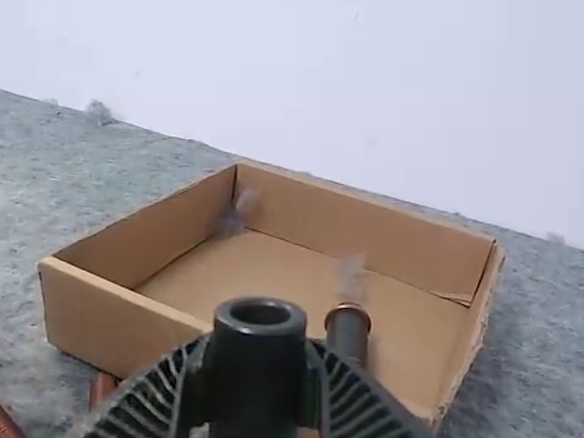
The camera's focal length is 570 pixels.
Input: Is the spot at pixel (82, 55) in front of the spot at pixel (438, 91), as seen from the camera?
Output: no
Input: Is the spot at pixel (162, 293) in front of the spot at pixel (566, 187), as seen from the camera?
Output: yes
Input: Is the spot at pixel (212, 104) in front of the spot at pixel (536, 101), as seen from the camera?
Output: no
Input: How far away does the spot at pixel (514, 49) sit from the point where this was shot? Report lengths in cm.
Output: ~37.5 cm
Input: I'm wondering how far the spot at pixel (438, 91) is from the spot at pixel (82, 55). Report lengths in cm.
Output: ~32.1 cm
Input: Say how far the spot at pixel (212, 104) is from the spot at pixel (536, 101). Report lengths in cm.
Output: ~24.9 cm
